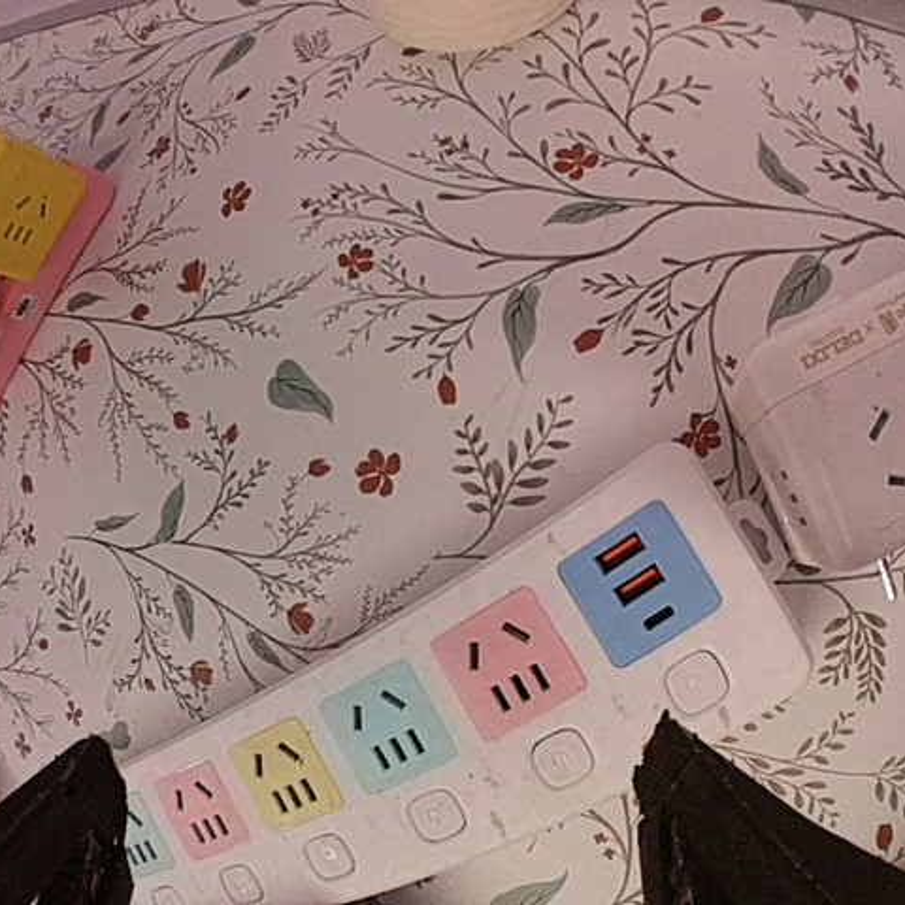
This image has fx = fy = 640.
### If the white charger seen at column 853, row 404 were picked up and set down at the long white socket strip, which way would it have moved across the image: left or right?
left

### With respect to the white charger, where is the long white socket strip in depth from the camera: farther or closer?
farther

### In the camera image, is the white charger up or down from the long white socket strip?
up

